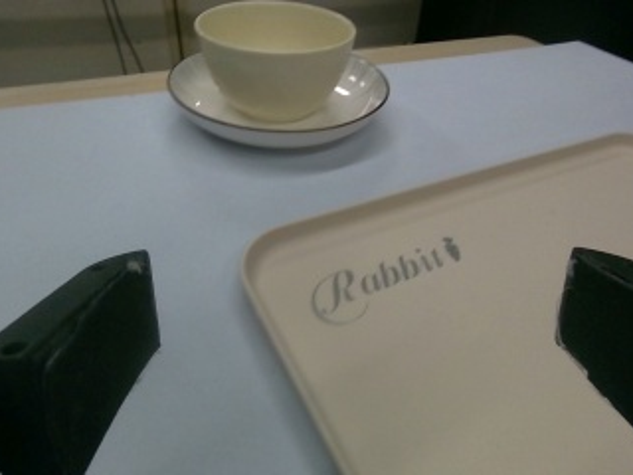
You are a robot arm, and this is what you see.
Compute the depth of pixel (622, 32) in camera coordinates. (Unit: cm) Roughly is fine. Somewhere near 83 cm.
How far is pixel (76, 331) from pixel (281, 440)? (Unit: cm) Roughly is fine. It comes to 13 cm.
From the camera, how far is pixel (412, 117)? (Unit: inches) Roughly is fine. It's about 15 in away.
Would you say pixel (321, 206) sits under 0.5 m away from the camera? yes
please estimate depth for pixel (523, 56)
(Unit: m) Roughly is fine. Maybe 0.54 m.
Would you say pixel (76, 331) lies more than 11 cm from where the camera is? no
